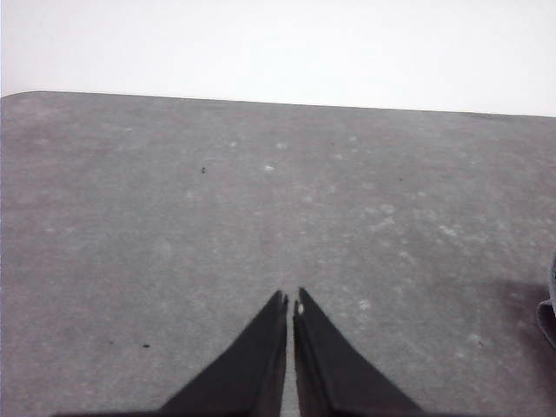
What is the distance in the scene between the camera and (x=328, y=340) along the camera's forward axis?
94 mm

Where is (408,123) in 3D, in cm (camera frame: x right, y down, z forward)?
(20.1, -14.1, 66.5)

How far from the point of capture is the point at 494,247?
37.2cm

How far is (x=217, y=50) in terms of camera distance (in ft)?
2.17

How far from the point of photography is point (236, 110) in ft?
2.18

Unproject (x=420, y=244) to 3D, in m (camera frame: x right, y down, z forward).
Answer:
(0.122, 0.034, 0.368)

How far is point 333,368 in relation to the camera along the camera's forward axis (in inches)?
3.21

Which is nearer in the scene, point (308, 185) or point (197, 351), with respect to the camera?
point (197, 351)

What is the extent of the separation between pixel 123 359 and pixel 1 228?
0.20 meters

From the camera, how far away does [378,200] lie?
434 mm

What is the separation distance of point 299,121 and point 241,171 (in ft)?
0.69

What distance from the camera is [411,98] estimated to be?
0.71 m

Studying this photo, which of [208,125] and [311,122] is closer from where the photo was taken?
[208,125]

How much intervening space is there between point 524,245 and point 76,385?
0.38 m

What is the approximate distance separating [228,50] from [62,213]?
1.348 ft

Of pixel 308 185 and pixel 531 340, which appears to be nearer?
pixel 531 340

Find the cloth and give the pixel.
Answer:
(549, 306)

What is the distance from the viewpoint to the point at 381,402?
0.07 metres
